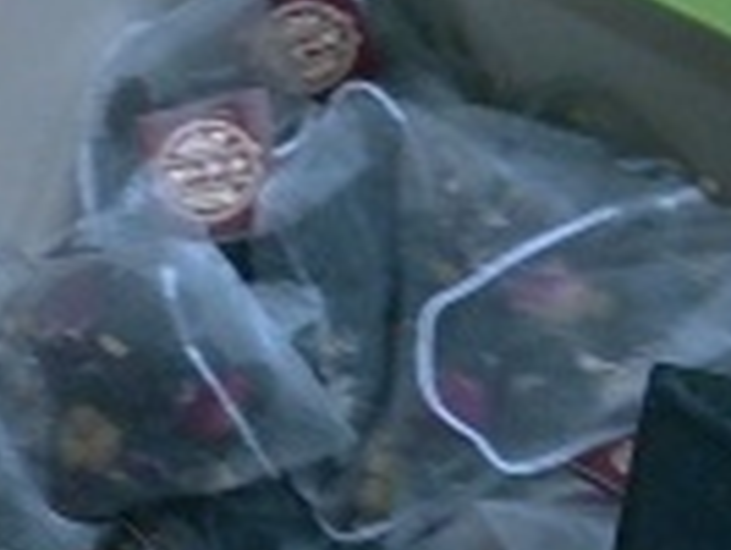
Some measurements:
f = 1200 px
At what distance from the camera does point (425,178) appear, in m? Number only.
0.170

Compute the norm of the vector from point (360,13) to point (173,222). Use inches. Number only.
1.7

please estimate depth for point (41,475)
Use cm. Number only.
14.8

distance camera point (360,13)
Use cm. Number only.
18.8

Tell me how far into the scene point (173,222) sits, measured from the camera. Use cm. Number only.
17.2

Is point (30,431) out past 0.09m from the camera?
Yes.

